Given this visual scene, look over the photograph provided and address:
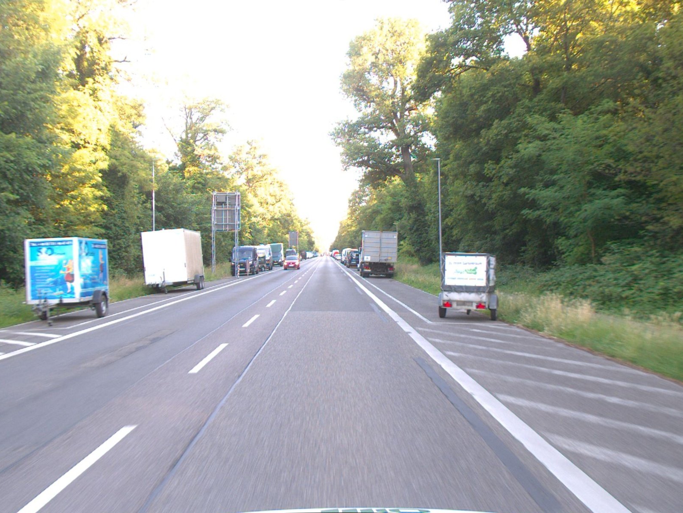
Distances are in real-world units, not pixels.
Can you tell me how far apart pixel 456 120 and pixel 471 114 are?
0.95m

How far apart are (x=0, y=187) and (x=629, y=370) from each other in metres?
25.7

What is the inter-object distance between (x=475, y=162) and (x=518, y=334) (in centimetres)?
2244

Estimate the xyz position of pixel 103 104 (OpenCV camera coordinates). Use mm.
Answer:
(-14740, -8953, 42612)

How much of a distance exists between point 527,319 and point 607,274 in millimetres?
7496

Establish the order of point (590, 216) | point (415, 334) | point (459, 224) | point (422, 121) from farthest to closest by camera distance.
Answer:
point (422, 121) → point (459, 224) → point (590, 216) → point (415, 334)

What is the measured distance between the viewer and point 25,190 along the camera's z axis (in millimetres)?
30025

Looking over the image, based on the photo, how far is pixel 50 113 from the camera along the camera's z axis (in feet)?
90.4

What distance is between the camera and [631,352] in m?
10.9

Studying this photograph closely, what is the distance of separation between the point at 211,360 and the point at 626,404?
5.84 meters

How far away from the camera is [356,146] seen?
68.0 meters

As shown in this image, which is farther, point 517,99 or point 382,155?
point 382,155

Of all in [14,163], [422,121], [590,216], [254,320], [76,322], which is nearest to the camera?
[254,320]

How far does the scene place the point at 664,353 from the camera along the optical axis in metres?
10.2

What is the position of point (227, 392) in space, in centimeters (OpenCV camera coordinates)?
(-131, 149, 793)

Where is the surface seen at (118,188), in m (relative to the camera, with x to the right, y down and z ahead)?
(-14.19, -4.10, 43.85)

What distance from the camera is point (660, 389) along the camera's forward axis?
27.5 ft

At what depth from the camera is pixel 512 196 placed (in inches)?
1255

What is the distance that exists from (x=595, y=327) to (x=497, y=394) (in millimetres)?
5401

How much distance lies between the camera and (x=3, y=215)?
28.5 metres

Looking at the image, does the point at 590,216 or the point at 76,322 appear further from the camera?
the point at 590,216

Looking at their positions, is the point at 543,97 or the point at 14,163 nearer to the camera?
the point at 14,163

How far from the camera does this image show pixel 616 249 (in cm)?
2304
